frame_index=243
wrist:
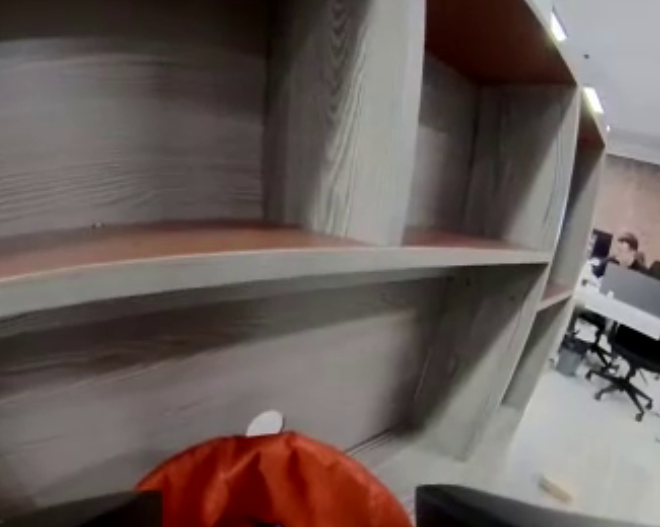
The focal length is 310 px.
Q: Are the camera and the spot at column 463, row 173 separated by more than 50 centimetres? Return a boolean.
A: False
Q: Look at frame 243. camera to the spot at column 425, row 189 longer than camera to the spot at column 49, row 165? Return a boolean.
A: True
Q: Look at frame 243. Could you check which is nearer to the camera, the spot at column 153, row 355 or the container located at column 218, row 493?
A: The nearer one is the container located at column 218, row 493.
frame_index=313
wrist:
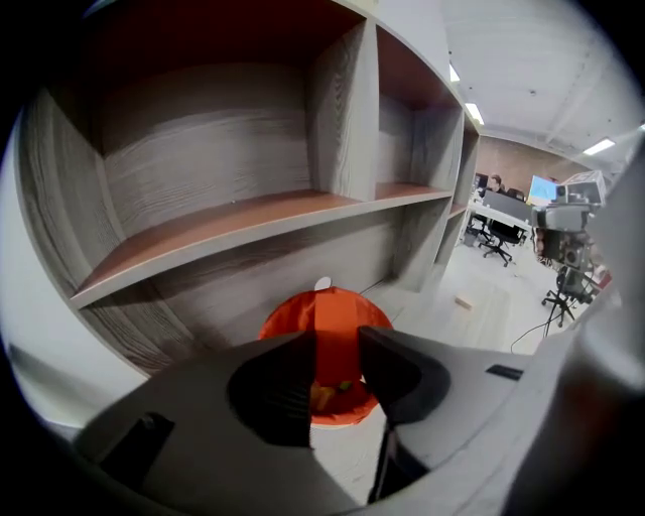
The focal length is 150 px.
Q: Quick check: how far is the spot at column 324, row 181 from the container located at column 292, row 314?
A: 20.6 centimetres or so.
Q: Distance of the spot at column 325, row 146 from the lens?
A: I'd estimate 17.8 centimetres.
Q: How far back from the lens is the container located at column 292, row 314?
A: Roughly 22.2 centimetres.
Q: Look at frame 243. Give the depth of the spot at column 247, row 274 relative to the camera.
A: Approximately 10.7 centimetres.
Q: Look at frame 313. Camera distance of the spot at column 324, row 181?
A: Around 20.7 centimetres.
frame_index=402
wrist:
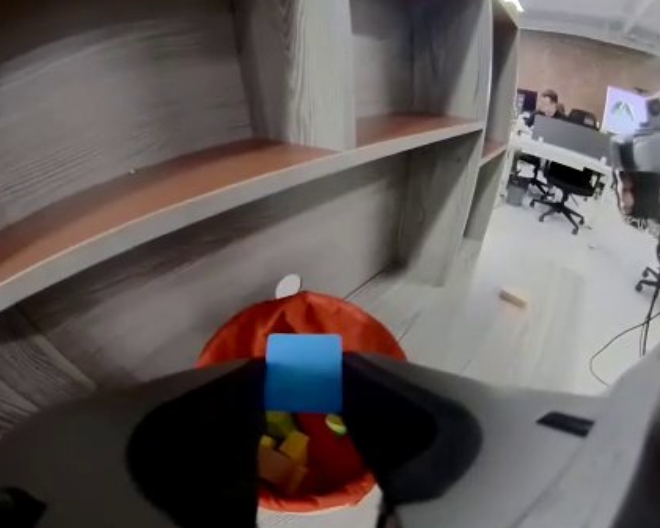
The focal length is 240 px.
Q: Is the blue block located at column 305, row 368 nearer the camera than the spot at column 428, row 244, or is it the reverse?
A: The blue block located at column 305, row 368 is closer.
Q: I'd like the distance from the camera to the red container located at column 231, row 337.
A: It's about 21.3 centimetres away.
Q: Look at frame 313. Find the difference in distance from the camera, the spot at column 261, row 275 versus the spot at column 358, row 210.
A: The gap is 11.1 centimetres.
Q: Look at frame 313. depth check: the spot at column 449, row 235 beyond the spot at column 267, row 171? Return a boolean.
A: True
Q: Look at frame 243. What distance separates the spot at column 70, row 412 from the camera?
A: 16.7 centimetres or so.
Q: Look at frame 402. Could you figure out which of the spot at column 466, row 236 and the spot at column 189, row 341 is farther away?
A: The spot at column 466, row 236 lies farther out.
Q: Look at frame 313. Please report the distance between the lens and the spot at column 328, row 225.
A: Roughly 30.2 centimetres.
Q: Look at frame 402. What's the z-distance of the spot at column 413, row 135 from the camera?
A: Looks like 18.2 centimetres.
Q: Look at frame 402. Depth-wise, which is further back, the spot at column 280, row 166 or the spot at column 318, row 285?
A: That's the spot at column 318, row 285.
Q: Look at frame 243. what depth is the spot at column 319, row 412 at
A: Estimated at 35.6 centimetres.
